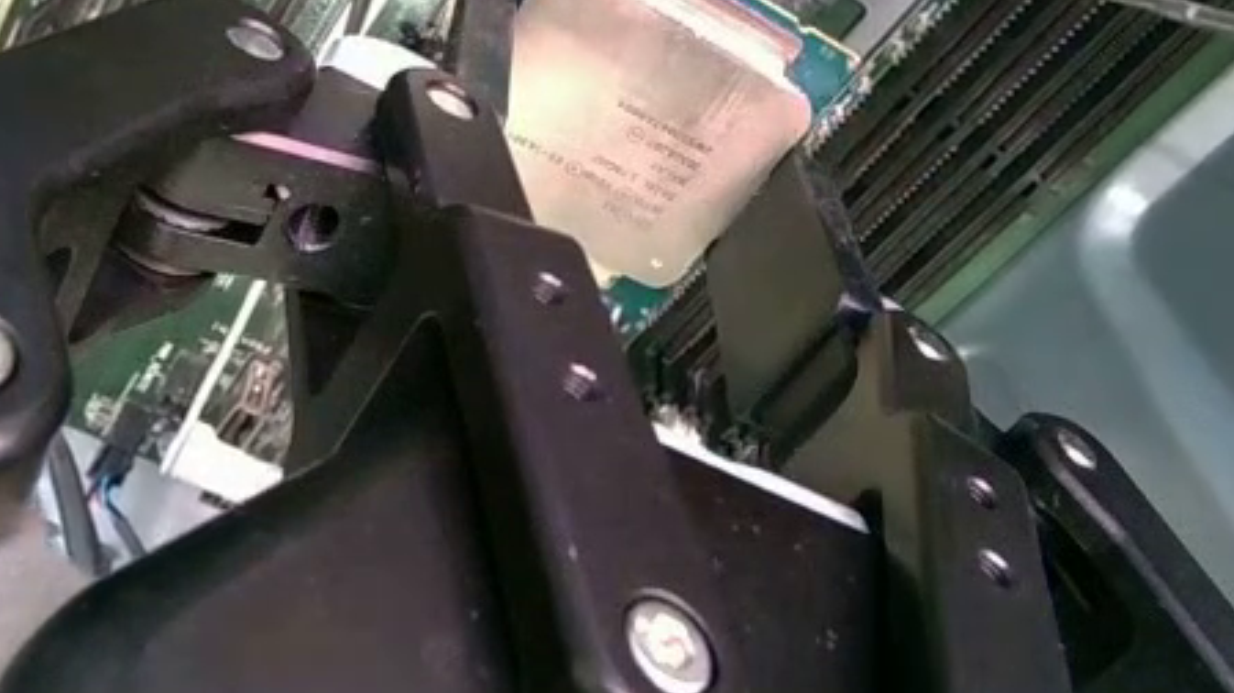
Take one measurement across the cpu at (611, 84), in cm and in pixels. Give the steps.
Actual span ≈ 4.2 cm
Edges: (511, 17), (760, 184)
Span in pixels = sqrt((760 - 511)^2 + (184 - 17)^2) = 300 px
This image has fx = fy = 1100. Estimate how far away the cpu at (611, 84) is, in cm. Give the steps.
Depth = focal length * actual span / span in pixels = 1100 * 4.2 / 300 = 15.4 cm
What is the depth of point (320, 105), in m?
0.110
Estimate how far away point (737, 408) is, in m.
0.137
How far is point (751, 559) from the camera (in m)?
0.081
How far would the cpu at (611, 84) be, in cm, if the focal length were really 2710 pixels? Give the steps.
Depth = focal length * actual span / span in pixels = 2710 * 4.2 / 300 = 37.9 cm
